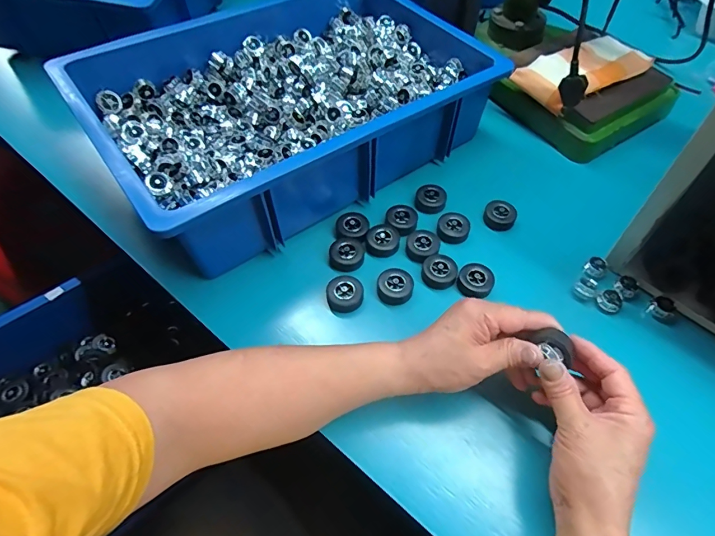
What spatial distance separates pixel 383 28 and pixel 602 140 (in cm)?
35.3

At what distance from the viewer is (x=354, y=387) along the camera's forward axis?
34.0 centimetres

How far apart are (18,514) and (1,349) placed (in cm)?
55.7

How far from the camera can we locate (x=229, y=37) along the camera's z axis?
597 mm

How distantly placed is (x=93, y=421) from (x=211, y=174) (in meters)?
0.285

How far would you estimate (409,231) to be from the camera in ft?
1.566

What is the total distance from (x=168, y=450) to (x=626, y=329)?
44.9cm

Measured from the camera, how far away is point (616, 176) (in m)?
0.548

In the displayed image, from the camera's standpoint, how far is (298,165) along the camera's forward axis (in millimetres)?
397

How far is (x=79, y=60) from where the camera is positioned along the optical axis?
1.801ft

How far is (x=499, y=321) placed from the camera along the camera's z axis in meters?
0.329

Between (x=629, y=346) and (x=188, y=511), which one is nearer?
(x=629, y=346)

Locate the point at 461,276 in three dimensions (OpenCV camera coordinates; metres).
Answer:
(0.113, 0.009, 0.439)

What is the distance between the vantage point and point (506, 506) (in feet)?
1.054

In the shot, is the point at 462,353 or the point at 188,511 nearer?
the point at 462,353

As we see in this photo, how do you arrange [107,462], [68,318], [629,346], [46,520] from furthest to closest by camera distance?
[68,318] > [629,346] > [107,462] > [46,520]

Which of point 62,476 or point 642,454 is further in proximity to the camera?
point 642,454

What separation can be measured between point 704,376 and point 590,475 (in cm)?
23.9

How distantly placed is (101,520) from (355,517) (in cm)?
32.9

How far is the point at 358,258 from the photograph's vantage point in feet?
1.504

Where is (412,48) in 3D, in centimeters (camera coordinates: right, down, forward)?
(8.2, -32.0, 60.5)

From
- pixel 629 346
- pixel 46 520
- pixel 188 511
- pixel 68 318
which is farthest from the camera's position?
pixel 68 318

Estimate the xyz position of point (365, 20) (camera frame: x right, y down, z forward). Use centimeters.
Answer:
(1.6, -37.6, 63.9)
